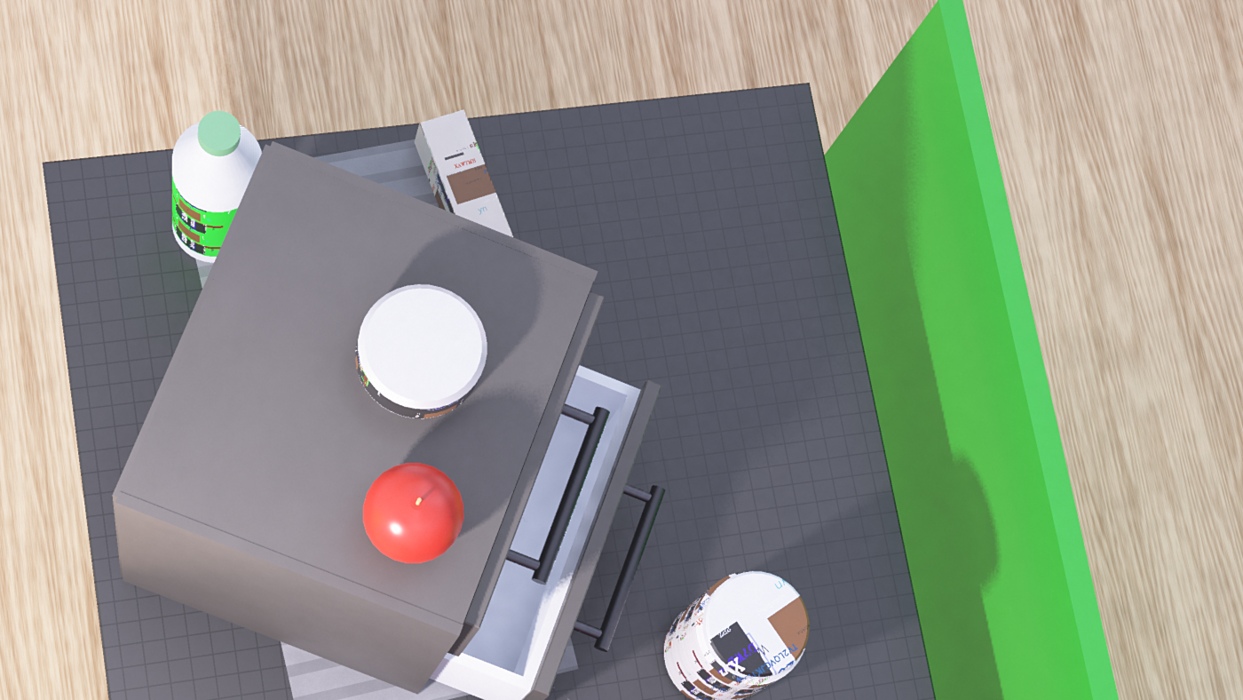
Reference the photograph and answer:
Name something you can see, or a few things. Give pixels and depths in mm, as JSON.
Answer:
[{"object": "can", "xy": [421, 351], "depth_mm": 1609}, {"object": "jar", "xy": [737, 638], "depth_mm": 1769}]

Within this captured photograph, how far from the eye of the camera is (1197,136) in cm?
279.6

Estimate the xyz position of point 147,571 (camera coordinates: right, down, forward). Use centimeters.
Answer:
(-34.3, 16.0, 177.7)

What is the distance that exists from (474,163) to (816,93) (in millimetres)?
865

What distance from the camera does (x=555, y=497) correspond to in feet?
6.28

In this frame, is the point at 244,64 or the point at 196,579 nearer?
the point at 196,579

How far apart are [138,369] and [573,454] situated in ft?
1.13

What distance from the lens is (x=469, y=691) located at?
6.092ft

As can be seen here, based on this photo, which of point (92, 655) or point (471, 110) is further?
point (471, 110)

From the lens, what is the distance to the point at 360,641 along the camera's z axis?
174.3 centimetres

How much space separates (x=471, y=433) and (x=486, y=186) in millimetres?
352

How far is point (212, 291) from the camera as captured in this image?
5.354 ft

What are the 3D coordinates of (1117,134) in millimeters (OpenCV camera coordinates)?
(561, -244, 2779)

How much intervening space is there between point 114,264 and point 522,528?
1.246ft

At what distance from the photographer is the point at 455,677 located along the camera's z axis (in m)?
1.82

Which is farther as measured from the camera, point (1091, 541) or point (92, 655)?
point (1091, 541)

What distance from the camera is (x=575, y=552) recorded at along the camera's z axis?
1803mm

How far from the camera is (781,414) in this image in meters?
1.98
